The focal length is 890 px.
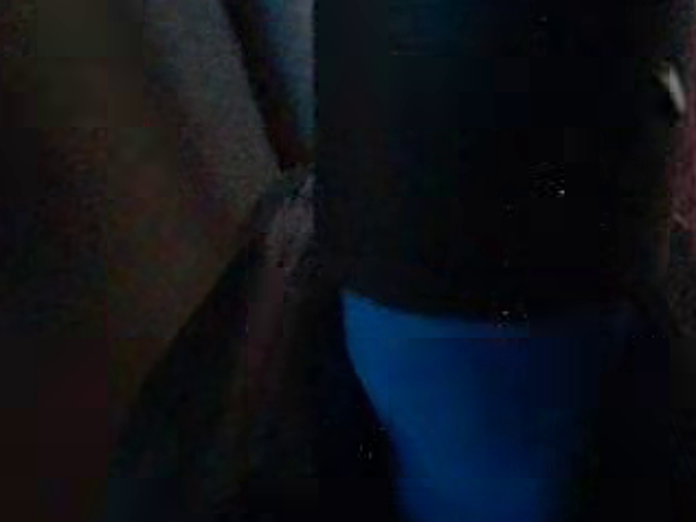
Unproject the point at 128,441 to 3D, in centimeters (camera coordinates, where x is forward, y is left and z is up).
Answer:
(6.7, 1.6, -1.3)

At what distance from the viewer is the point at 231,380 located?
0.206 ft

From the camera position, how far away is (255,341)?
6.4 cm

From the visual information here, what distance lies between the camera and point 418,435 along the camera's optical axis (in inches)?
2.52

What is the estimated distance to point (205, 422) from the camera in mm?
62

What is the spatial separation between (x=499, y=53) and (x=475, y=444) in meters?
0.027

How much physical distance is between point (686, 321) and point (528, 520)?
0.060 feet

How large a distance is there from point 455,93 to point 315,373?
2.2cm

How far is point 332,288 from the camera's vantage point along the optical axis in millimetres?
65

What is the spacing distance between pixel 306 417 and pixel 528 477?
0.016m

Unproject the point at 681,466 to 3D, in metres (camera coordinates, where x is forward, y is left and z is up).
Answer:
(0.062, -0.023, -0.014)

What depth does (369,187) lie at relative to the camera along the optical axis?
0.059m

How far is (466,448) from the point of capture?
6.4 cm

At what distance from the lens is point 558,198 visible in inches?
2.22

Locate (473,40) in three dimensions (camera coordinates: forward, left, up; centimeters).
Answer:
(5.2, -0.8, 1.3)

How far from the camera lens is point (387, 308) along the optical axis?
0.061m

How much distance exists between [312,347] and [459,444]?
0.012 metres
